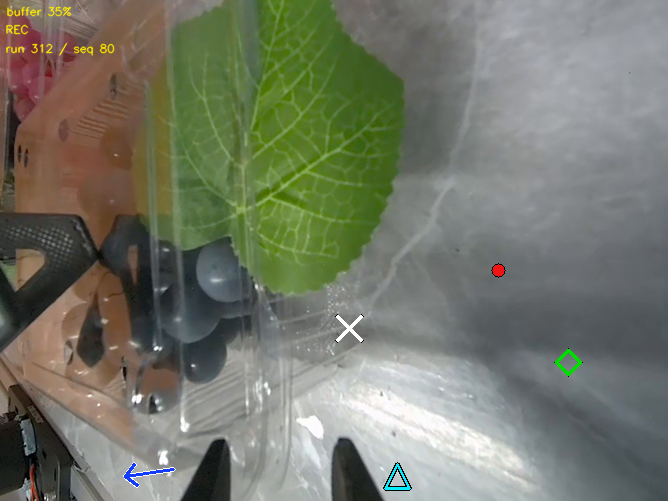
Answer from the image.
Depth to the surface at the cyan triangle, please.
Close to 5.6 inches.
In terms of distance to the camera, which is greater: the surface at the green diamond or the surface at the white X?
the surface at the white X
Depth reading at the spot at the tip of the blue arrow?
Depth: 10.7 inches.
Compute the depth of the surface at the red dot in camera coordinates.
Roughly 4.8 inches from the viewpoint.
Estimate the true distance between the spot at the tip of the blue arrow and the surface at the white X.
My estimate is 8.9 inches.
